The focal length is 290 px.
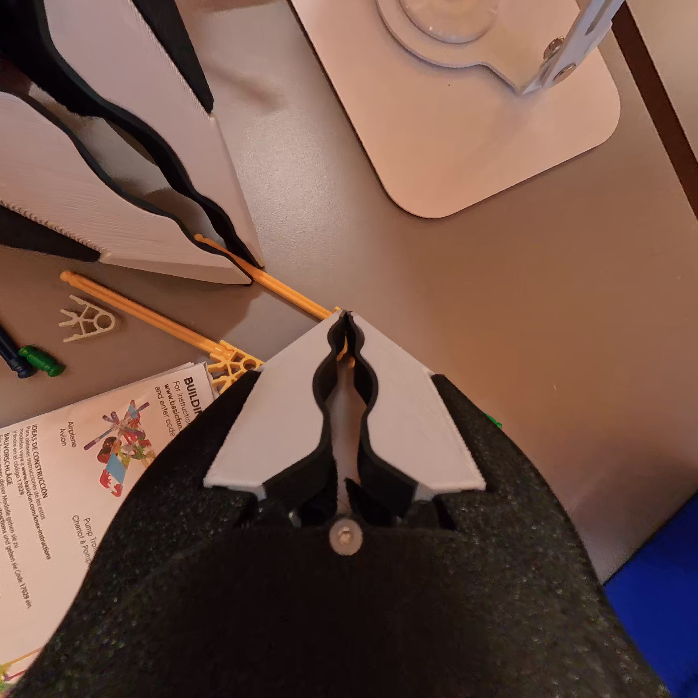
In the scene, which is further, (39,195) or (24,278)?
(24,278)

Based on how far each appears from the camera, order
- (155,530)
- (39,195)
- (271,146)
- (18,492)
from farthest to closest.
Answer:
(271,146) > (18,492) > (39,195) > (155,530)

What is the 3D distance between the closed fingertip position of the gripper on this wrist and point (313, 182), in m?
0.080

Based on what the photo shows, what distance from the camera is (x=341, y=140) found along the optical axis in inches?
6.48

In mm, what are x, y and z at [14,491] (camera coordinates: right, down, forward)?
(-140, 60, 123)

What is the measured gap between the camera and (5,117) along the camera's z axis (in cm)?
6.8

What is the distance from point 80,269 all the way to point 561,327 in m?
0.264

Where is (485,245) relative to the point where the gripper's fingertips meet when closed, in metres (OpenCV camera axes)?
(0.080, -0.047, 0.021)

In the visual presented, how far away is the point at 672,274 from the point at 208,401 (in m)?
0.289

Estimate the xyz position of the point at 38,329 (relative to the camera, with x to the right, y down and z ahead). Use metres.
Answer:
(-0.149, -0.009, 0.140)

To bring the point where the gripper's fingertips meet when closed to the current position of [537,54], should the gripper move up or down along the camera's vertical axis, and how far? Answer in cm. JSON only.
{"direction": "up", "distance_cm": 16.2}

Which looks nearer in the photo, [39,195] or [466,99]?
[39,195]

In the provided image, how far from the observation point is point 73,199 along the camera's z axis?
82 mm

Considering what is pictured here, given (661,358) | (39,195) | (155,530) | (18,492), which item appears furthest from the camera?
(661,358)

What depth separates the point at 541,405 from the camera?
0.173 meters

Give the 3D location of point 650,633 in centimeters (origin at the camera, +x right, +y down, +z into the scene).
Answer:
(14.6, 13.8, 14.2)

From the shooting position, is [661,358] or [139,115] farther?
[661,358]

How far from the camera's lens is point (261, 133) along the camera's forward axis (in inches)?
6.25

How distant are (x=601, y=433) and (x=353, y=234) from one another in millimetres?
190

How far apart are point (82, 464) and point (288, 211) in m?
0.153

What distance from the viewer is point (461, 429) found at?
0.252ft

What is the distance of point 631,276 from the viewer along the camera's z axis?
0.607 ft

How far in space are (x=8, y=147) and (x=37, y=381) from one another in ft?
0.378

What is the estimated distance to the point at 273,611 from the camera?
43 mm

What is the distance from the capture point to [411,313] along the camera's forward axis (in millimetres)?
166

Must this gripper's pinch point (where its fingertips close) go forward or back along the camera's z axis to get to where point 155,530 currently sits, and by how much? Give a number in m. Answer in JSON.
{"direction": "back", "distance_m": 0.097}

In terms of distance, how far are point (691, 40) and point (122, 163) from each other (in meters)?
0.370
